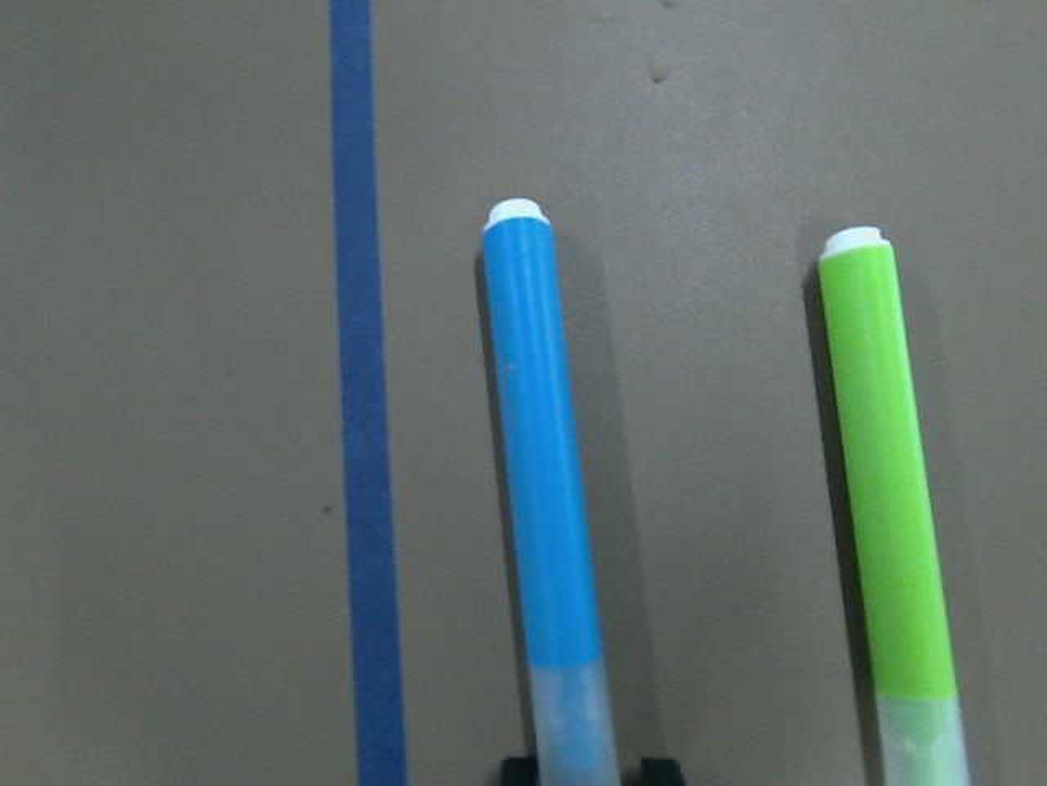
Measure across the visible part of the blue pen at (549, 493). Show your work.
True size: about 1.4 cm
Endpoints: (511, 498), (581, 490)
Apparent size = sqrt((581 - 511)^2 + (498 - 490)^2) = 70 px
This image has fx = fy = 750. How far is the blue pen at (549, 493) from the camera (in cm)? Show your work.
Depth = focal length * true size / apparent size = 750 * 1.4 / 70 = 15.0 cm
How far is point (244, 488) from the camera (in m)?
0.165
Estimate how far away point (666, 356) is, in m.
0.171
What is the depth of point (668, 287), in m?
0.174
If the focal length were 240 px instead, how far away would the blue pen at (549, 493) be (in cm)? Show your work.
Depth = focal length * true size / apparent size = 240 * 1.4 / 70 = 4.8 cm
